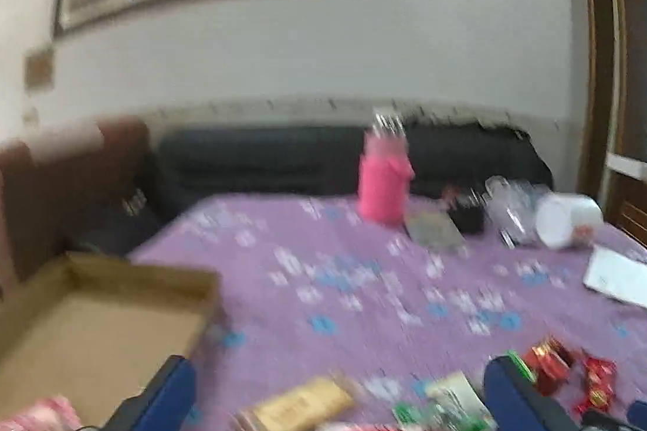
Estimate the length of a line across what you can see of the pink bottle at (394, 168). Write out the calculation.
Real size ≈ 8.8 cm
Endpoints: (360, 161), (413, 173)
Apparent size = √((413 - 360)² + (173 - 161)²) = 54 px
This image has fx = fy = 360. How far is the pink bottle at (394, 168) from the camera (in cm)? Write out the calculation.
Depth = focal length × real size / apparent size = 360 × 8.8 / 54 = 58.7 cm
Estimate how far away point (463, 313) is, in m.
0.348
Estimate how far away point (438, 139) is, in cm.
146.4
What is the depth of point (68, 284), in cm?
32.6
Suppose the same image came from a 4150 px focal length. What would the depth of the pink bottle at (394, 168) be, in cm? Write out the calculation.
Depth = focal length × real size / apparent size = 4150 × 8.8 / 54 = 676.3 cm
